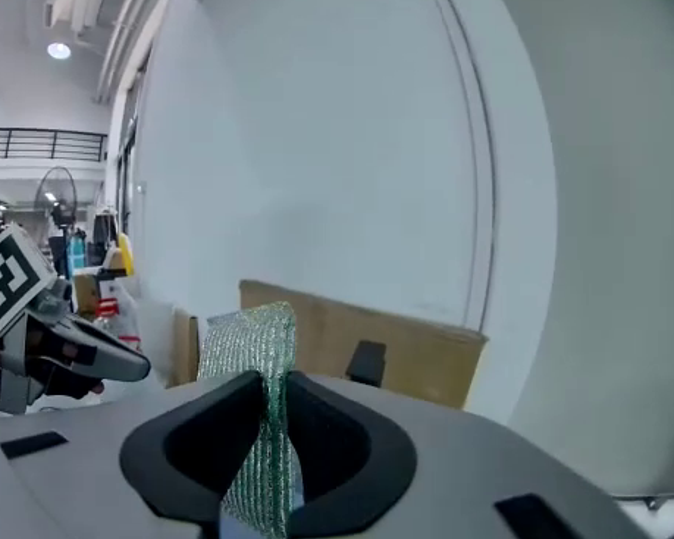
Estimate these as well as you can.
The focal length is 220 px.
Input: please estimate depth for the scrubber near [253, 348]
Answer in cm. Answer in JSON.
Output: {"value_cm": 11}
Input: If I'm looking through this camera, how far away is the spot at pixel [275, 218]? Answer in cm. Answer in JSON.
Output: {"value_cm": 54}
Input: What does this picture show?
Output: It shows a wide-angle view of a black-fingered gripper pinching a glittery green scrubbing pad in a cluttered indoor workspace.
Input: Guess how far the spot at pixel [172, 191] is from the lens. Answer in cm. Answer in JSON.
Output: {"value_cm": 87}
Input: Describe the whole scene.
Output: A gripper with black fingers holds a shiny green scrubbing pad above a grey surface, with a piece of brown cardboard behind it. A large pale wall or panel fills much of the background. On the left are another gripper-like device with a black-and-white marker, a standing fan, assorted clutter and a railing higher up.
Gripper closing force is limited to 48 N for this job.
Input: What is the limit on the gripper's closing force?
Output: 48 N
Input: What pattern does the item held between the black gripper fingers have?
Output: Sparkly ribbed lines
Input: Where along the depth axis is the spot at pixel [84, 237], counting from the camera? Answer in cm. Answer in JSON.
Output: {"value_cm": 232}
